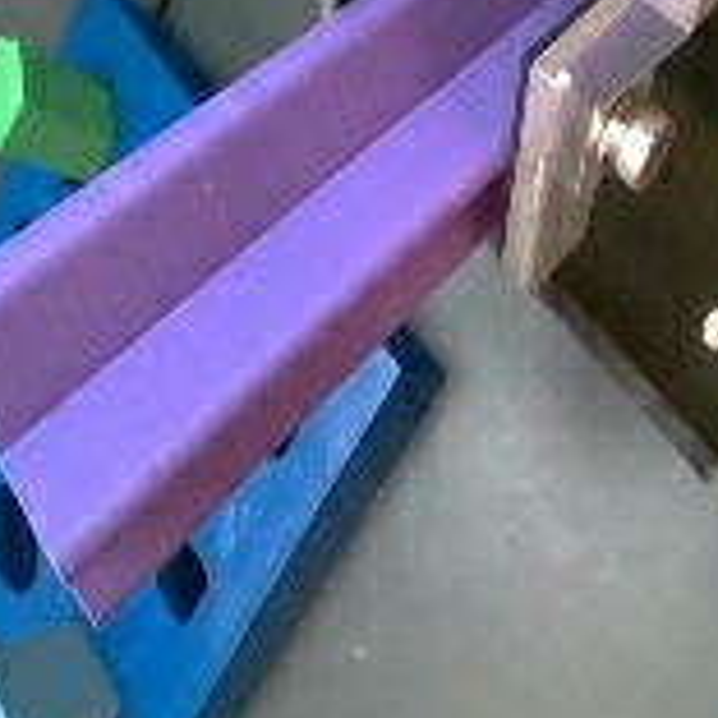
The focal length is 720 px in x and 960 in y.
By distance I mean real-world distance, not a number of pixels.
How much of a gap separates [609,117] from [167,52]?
11.60 inches

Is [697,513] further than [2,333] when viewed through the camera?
Yes

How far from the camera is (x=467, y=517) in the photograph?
0.312 m

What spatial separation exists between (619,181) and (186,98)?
0.630 ft

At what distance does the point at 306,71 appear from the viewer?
0.390ft

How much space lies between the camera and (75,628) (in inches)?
13.43

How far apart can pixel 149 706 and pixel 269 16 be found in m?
0.255

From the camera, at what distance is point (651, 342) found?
27.1cm

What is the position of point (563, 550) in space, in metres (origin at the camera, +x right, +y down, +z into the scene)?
(0.083, 0.058, 0.292)

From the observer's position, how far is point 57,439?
10.6 cm

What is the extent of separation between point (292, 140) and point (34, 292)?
0.144 feet

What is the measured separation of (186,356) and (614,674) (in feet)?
0.757

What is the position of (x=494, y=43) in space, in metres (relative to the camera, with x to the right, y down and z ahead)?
(0.029, -0.050, 0.148)

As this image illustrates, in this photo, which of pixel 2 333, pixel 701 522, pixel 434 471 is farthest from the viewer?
pixel 434 471

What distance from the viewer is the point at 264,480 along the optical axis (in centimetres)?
30.1

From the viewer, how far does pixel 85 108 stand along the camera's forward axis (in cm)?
33.5

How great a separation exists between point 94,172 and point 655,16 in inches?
11.77

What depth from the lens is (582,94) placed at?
10.6cm

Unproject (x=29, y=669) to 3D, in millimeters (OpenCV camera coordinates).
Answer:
(-136, 97, 312)

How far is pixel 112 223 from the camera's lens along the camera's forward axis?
10.5 centimetres

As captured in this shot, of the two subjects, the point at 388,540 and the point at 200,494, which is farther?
the point at 388,540

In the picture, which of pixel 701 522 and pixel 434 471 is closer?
pixel 701 522

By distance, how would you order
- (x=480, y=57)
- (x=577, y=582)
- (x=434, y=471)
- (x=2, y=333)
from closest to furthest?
(x=2, y=333)
(x=480, y=57)
(x=577, y=582)
(x=434, y=471)
